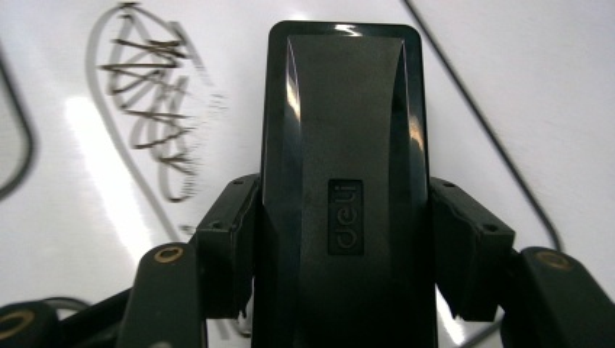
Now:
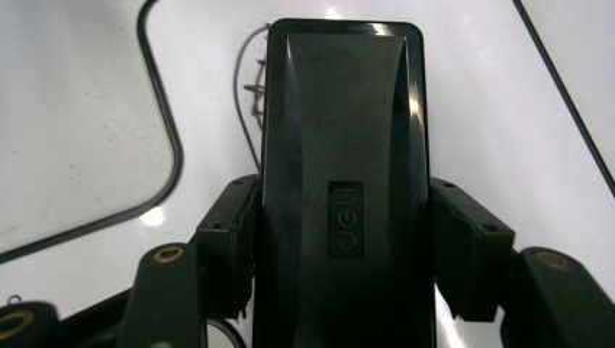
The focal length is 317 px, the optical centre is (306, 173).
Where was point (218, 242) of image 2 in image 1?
on the gripper
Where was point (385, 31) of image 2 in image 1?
moved
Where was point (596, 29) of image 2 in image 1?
out of view
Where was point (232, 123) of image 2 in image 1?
[90, 105]
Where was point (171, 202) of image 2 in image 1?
[27, 190]
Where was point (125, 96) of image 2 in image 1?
out of view
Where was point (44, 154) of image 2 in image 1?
out of view
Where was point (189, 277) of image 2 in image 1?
on the gripper
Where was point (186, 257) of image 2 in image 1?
on the gripper
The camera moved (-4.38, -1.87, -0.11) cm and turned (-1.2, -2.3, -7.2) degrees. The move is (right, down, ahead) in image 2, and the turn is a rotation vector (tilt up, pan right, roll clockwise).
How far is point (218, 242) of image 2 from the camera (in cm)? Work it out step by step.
In image 1: it moves with the camera, so can't triangulate
Depth by eye: about 6.1 cm
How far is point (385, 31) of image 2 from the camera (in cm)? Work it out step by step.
In image 1: it moved, so can't triangulate
Depth by eye: about 8.4 cm
